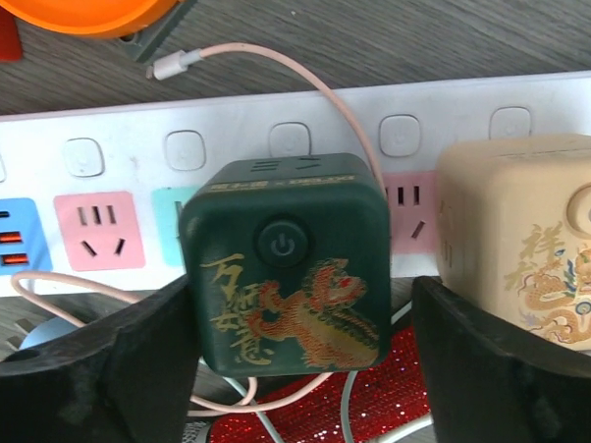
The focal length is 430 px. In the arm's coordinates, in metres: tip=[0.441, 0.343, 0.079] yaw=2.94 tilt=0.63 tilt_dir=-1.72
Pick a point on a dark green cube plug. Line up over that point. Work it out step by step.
Dark green cube plug: pixel (284, 224)
Going straight down, the gripper lands at: (310, 281)
Offset right in the picture ≈ -0.005 m
Offset up in the picture ≈ 0.028 m
Picture right, in the arm's axes = (cos(yaw), sin(yaw)) = (cos(2.94), sin(2.94)) = (-0.980, 0.200)
Picture up, in the arm's axes = (-sin(yaw), cos(yaw)) = (-0.200, -0.980)
Move = offset right · picture right + offset up · picture up = -0.005 · (-0.980, 0.200) + 0.028 · (-0.200, -0.980) = (-0.001, -0.028) m
Target = tip + move = (0.441, 0.343) + (-0.001, -0.028) = (0.440, 0.315) m
Distance to move = √((-0.001)² + (-0.028)²) = 0.028 m
Lined up before the move (within 0.02 m)? 0.028 ≥ 0.02, so no
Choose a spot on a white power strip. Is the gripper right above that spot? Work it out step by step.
White power strip: pixel (125, 150)
Going straight down, the gripper lands at: (310, 281)
Offset right in the picture ≈ -0.076 m
Offset up in the picture ≈ 0.043 m
Picture right, in the arm's axes = (cos(yaw), sin(yaw)) = (cos(2.94), sin(2.94)) = (-0.980, 0.200)
Picture up, in the arm's axes = (-sin(yaw), cos(yaw)) = (-0.200, -0.980)
Move = offset right · picture right + offset up · picture up = -0.076 · (-0.980, 0.200) + 0.043 · (-0.200, -0.980) = (0.066, -0.057) m
Target = tip + move = (0.441, 0.343) + (0.066, -0.057) = (0.507, 0.286) m
Distance to move = √(0.066² + (-0.057)²) = 0.087 m
Lined up (within 0.02 m)? 0.087 ≥ 0.02, so no
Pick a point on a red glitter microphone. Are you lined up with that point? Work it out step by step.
Red glitter microphone: pixel (388, 404)
Going straight down, the gripper lands at: (310, 281)
Offset right in the picture ≈ 0.033 m
Offset up in the picture ≈ -0.071 m
Picture right, in the arm's axes = (cos(yaw), sin(yaw)) = (cos(2.94), sin(2.94)) = (-0.980, 0.200)
Picture up, in the arm's axes = (-sin(yaw), cos(yaw)) = (-0.200, -0.980)
Move = offset right · picture right + offset up · picture up = 0.033 · (-0.980, 0.200) + (-0.071) · (-0.200, -0.980) = (-0.018, 0.076) m
Target = tip + move = (0.441, 0.343) + (-0.018, 0.076) = (0.423, 0.419) m
Distance to move = √((-0.018)² + 0.076²) = 0.078 m
Lined up (within 0.02 m)? 0.078 ≥ 0.02, so no
